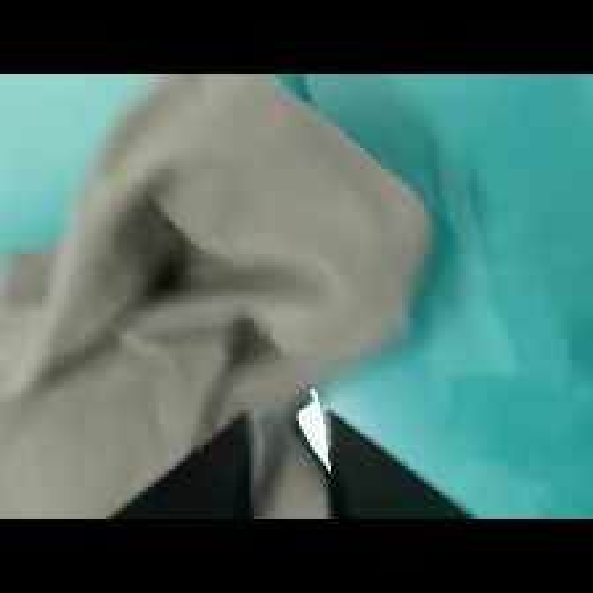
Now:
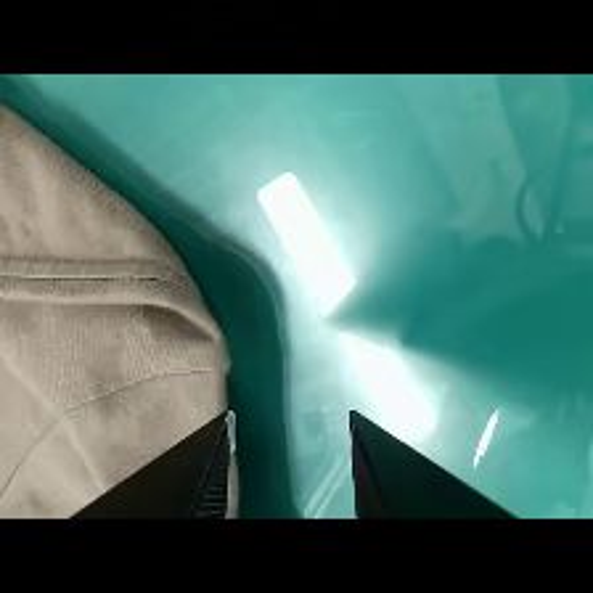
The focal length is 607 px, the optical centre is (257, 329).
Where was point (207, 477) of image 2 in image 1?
on the gripper
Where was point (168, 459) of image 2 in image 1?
on the gripper
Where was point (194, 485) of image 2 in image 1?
on the gripper
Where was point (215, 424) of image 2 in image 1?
on the gripper
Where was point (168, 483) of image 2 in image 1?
on the gripper
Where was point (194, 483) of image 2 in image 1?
on the gripper
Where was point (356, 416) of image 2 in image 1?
on the gripper
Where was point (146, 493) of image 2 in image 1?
on the gripper
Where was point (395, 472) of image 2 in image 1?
on the gripper
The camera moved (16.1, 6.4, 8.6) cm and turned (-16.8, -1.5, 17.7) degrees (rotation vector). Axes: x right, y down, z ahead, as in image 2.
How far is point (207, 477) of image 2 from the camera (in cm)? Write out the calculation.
Same point in image 1: it moves with the camera, so can't triangulate
Depth by eye ≈ 16.0 cm
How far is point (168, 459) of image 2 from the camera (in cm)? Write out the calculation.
Same point in image 1: it moves with the camera, so can't triangulate
Depth by eye ≈ 15.6 cm
